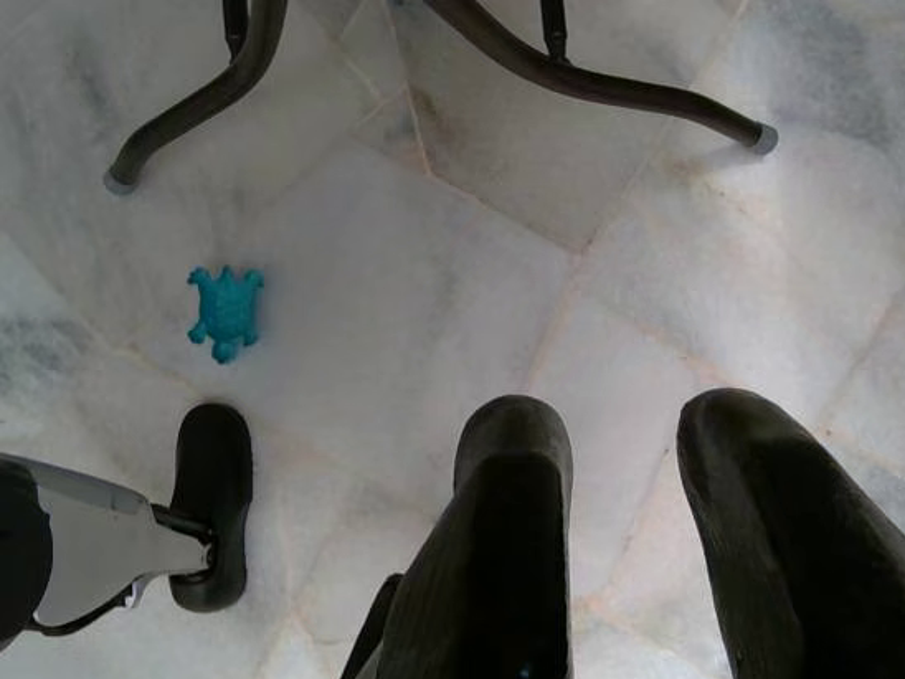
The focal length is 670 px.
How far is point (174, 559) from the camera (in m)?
0.539
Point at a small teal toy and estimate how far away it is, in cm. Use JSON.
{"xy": [227, 309], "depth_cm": 62.9}
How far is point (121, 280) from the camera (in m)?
0.653
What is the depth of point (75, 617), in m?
0.409
